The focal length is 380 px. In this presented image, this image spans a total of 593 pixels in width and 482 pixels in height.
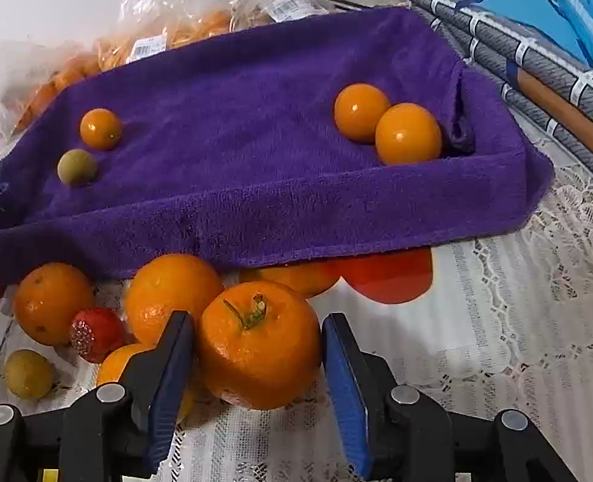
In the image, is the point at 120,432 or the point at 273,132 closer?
the point at 120,432

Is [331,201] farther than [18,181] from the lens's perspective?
No

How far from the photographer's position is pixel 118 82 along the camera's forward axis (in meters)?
0.292

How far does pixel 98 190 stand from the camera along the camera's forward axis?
0.725 feet

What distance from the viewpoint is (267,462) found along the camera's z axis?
11.0 cm

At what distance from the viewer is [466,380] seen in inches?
4.53

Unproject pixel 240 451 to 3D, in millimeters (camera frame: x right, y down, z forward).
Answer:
(-17, 72, 114)

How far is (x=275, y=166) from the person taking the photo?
200 millimetres

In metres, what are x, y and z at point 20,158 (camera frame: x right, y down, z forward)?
(-0.216, -0.064, 0.234)

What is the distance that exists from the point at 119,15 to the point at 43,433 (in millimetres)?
473

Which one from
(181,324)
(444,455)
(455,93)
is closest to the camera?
(444,455)

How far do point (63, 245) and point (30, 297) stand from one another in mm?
32

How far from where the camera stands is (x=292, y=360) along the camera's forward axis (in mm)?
105

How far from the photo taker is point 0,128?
1.014 ft

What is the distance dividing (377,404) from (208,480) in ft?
0.236

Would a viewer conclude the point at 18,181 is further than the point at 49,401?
Yes

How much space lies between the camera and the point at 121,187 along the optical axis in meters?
0.217

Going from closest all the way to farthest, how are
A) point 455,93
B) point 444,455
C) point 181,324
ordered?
point 444,455, point 181,324, point 455,93

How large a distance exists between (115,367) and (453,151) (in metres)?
0.171

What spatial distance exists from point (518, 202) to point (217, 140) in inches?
6.77

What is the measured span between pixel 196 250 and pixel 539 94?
0.656ft

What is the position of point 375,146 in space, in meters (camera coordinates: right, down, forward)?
(0.041, -0.047, 0.185)

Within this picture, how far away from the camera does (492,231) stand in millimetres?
143
